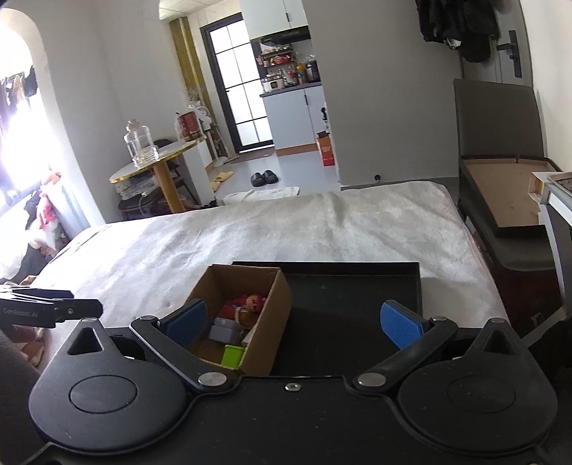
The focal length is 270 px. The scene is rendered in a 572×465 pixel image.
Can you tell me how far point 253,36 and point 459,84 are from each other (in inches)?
95.35

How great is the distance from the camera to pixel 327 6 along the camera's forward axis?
3.602 feet

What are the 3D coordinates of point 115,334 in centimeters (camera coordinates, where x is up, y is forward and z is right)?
(-3.4, 7.3, -5.8)

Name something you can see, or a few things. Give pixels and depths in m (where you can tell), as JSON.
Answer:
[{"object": "round table", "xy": [158, 167]}, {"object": "box", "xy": [274, 316], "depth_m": 0.384}]

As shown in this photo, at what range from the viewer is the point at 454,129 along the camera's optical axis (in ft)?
4.332

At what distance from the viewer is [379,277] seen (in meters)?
0.469

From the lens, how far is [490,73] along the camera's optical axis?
2.660 feet

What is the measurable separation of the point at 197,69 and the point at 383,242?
322.0 centimetres

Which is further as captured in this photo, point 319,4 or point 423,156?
point 423,156

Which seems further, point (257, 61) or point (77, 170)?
point (257, 61)

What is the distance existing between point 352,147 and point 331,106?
281mm

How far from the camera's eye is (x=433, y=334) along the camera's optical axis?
73 millimetres

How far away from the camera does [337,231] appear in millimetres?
651

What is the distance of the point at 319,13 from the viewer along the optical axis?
44.66 inches

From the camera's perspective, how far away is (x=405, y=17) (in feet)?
3.366

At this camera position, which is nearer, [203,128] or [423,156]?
[423,156]

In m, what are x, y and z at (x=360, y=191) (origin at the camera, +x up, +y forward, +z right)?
(0.124, 0.786, 0.223)

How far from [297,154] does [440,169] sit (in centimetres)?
157.9
